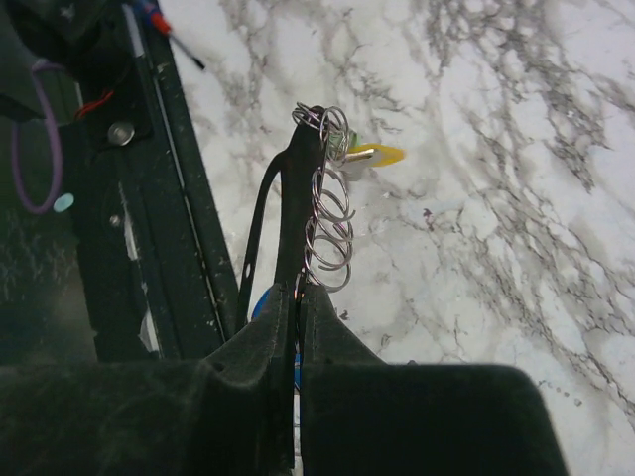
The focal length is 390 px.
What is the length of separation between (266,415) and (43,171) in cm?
50.1

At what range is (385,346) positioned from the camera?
0.38 metres

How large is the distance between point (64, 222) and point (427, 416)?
48.4 cm

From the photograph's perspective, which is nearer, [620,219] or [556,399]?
[556,399]

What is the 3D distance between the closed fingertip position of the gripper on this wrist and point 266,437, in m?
0.09

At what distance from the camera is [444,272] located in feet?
1.28

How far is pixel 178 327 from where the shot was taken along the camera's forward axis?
39.1 cm

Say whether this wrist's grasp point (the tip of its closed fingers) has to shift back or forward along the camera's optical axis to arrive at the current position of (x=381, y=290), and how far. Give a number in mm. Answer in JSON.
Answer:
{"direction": "forward", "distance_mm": 240}

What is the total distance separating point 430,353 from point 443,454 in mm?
369

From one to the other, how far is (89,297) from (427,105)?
16.38 inches

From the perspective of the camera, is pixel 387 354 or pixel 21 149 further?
pixel 21 149

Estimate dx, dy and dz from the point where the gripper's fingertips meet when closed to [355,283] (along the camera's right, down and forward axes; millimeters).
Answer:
(41, 23, 242)

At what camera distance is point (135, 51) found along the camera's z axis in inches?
18.31

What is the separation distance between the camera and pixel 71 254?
41.1 centimetres

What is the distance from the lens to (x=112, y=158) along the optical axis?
1.421 feet

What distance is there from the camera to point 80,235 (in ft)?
1.36

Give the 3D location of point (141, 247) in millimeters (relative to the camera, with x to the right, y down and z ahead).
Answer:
(-190, 7, 410)

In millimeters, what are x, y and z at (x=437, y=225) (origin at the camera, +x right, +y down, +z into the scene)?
(120, -16, 400)

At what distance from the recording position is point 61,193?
0.43 m

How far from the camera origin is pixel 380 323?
0.38m

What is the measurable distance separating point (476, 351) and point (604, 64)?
35.2 cm

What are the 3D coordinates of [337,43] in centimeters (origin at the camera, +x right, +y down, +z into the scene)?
(2.0, -23.2, 45.4)

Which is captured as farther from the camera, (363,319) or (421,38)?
(421,38)

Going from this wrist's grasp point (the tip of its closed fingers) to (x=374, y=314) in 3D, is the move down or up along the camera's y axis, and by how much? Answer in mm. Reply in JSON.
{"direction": "down", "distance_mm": 53}

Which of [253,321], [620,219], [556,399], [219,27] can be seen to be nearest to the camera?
[253,321]

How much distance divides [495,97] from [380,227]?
0.20 meters

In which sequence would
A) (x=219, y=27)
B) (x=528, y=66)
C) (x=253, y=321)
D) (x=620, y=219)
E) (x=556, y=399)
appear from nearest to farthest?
1. (x=253, y=321)
2. (x=556, y=399)
3. (x=620, y=219)
4. (x=528, y=66)
5. (x=219, y=27)
